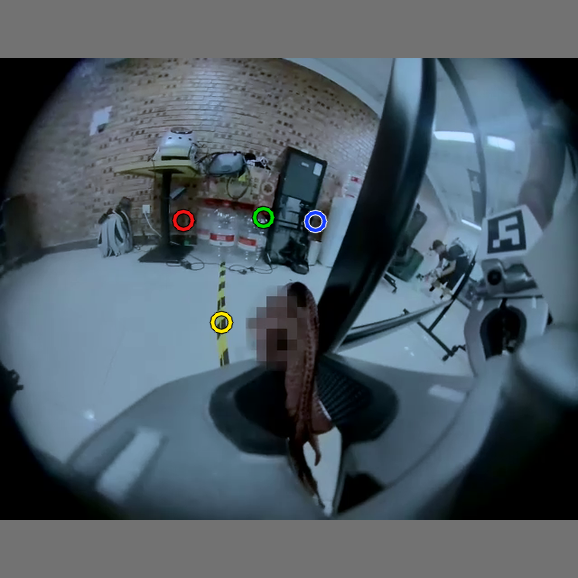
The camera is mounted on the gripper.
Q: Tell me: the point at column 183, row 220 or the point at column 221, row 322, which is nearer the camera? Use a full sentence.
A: Measured from the camera, the closer of the point at column 183, row 220 and the point at column 221, row 322 is the point at column 221, row 322.
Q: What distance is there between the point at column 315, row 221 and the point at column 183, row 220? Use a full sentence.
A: The distance of the point at column 315, row 221 from the point at column 183, row 220 is about 1.456 metres.
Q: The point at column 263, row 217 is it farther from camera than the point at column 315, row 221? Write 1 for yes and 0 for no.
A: 0
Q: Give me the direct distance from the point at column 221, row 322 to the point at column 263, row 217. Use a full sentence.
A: A straight line from the point at column 221, row 322 to the point at column 263, row 217 would be 0.854 metres long.
